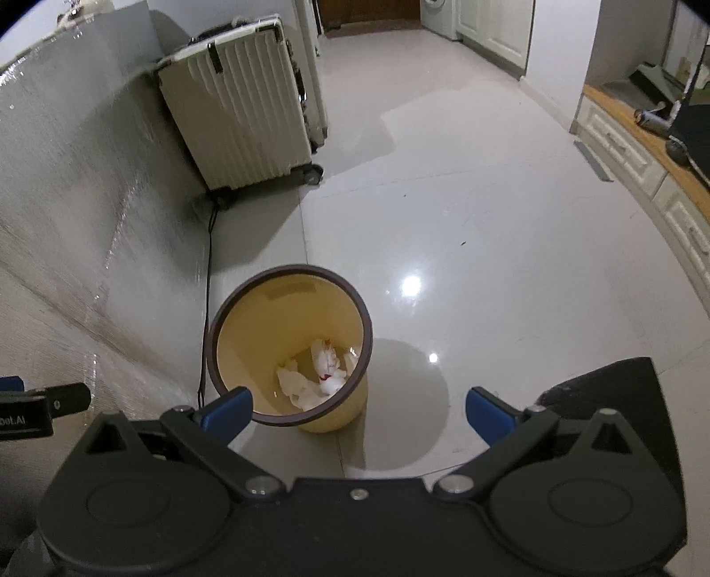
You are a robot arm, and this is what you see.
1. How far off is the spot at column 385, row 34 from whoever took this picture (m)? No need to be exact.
Around 1.91 metres.
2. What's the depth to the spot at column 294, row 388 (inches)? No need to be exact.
Around 26 inches.
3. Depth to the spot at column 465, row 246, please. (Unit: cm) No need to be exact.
Around 82 centimetres.
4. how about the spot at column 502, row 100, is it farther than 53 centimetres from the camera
Yes.
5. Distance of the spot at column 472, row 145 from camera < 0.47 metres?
No.
